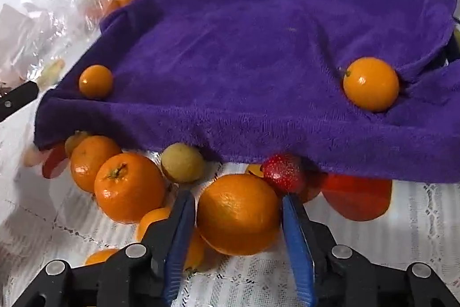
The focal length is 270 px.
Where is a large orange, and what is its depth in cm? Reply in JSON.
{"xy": [237, 213], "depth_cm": 10.6}
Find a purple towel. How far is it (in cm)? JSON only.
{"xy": [267, 59], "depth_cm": 20.8}
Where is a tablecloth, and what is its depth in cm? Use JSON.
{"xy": [431, 227], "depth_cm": 10.5}
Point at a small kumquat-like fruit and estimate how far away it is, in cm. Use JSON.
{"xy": [96, 81], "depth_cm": 22.8}
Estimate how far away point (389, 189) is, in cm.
12.6
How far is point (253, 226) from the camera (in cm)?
10.5
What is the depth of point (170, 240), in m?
0.085
